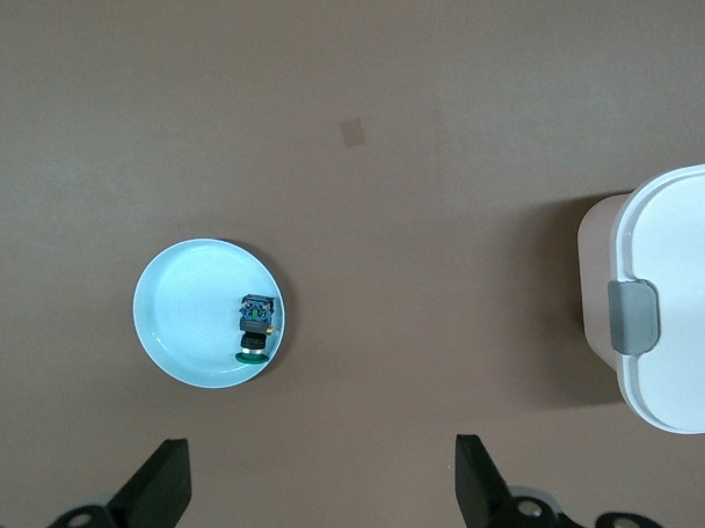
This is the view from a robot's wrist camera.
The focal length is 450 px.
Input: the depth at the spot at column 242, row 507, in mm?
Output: 588mm
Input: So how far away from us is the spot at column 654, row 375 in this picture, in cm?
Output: 38.6cm
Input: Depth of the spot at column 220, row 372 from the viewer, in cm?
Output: 55.9cm
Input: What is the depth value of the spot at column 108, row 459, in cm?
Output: 58.8cm
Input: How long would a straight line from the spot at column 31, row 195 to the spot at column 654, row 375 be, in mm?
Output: 697mm
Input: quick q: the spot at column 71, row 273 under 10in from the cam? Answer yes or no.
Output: no
